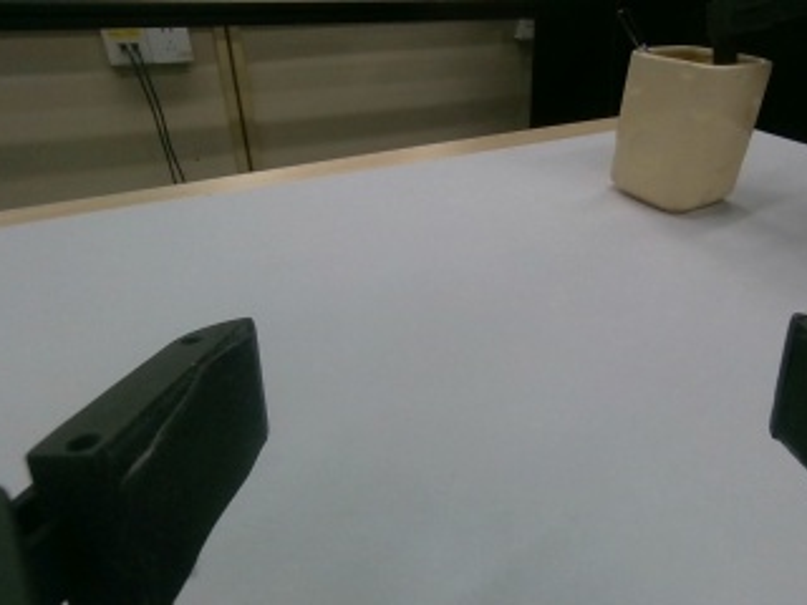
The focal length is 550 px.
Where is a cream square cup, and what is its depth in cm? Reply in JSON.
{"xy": [692, 99], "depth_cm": 37.7}
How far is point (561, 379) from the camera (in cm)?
25.8
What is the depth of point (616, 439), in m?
0.23
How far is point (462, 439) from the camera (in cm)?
22.4
